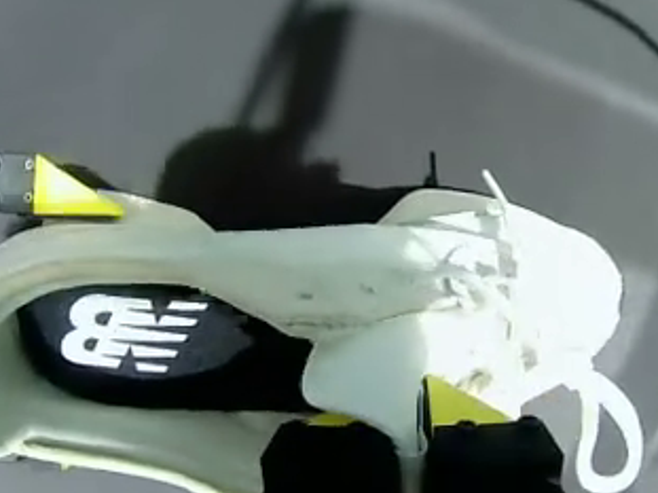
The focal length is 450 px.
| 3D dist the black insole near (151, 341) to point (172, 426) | 0.03 m |
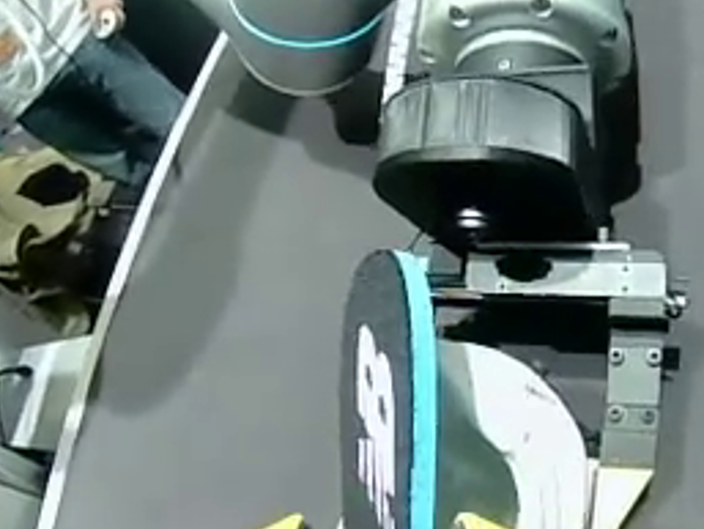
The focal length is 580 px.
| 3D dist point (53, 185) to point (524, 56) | 2.20 m |
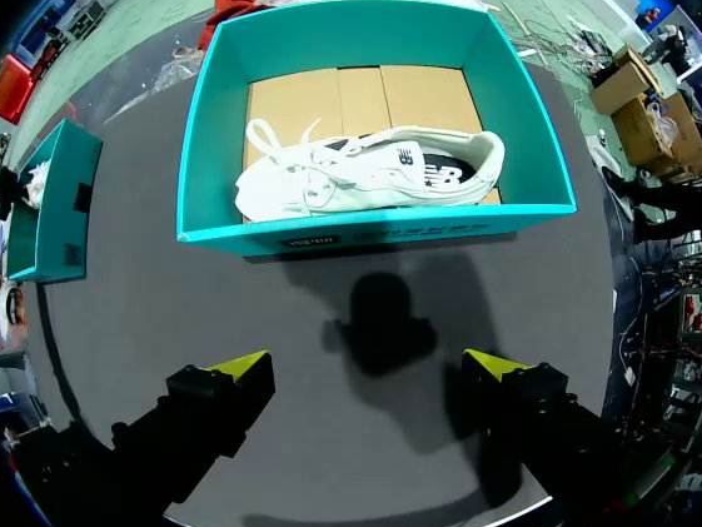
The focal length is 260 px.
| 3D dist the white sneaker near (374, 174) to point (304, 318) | 0.19 m |
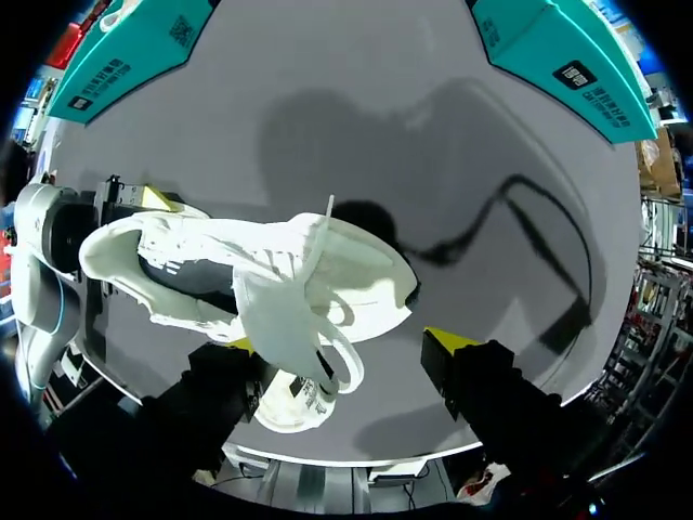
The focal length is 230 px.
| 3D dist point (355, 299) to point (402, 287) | 0.03 m |
